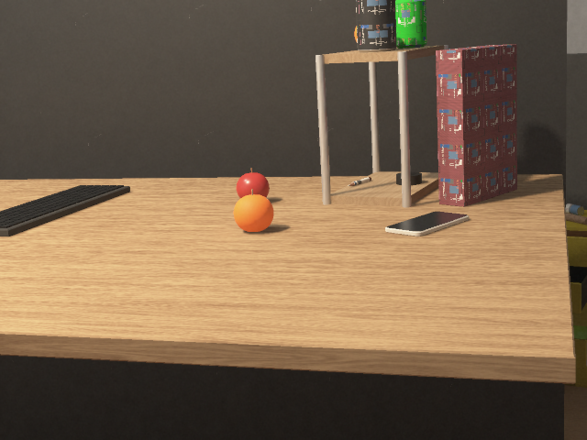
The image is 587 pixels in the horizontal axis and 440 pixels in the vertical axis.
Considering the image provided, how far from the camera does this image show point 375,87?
6.428 ft

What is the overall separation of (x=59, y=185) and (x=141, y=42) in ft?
1.49

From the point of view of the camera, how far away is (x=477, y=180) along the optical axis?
1.68 meters

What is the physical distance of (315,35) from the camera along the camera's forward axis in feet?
7.30

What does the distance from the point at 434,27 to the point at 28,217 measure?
1.04 meters

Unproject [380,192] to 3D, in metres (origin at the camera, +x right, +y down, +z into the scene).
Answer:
(0.168, -0.054, 1.762)

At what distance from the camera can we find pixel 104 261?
4.602ft

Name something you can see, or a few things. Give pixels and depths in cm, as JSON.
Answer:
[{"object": "keyboard", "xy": [55, 206], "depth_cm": 179.9}, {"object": "phone", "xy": [426, 224], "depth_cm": 149.8}]

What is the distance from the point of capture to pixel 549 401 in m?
2.27

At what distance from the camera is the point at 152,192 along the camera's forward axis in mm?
1990

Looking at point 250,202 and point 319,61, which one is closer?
point 250,202

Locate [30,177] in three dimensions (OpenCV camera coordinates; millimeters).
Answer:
(-731, -119, 2525)

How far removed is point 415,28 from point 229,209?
0.52 m

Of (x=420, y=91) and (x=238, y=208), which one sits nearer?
(x=238, y=208)

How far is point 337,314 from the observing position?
3.550 feet

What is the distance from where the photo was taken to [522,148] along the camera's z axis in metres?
2.15

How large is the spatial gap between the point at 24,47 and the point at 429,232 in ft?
4.74

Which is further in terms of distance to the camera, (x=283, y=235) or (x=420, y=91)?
(x=420, y=91)
